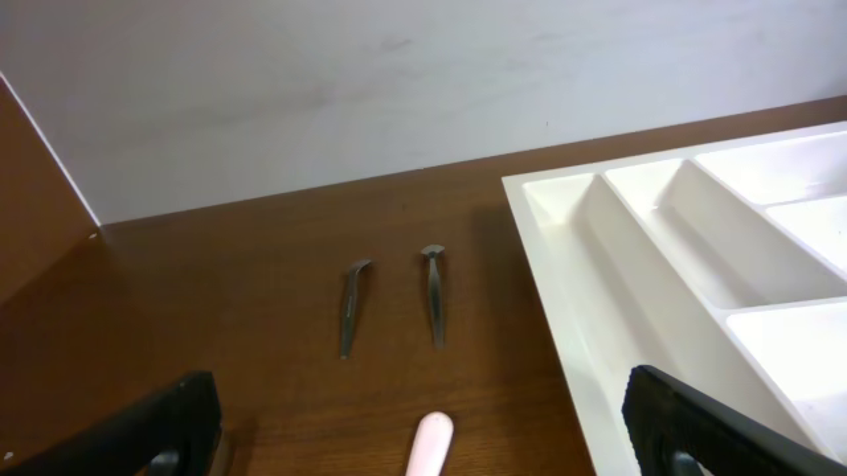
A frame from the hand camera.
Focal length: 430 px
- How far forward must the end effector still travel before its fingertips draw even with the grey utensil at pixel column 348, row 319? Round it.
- approximately 0.23 meters
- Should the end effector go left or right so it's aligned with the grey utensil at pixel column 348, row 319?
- left
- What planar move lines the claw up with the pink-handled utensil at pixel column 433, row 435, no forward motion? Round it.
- right by 0.01 meters, down by 0.15 meters
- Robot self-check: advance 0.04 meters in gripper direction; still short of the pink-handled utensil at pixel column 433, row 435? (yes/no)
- yes
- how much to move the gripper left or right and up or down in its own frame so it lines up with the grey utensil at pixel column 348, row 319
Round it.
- left by 0.07 meters, down by 0.15 meters
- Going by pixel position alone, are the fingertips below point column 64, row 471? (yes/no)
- no
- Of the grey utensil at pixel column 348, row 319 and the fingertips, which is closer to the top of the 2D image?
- the grey utensil at pixel column 348, row 319
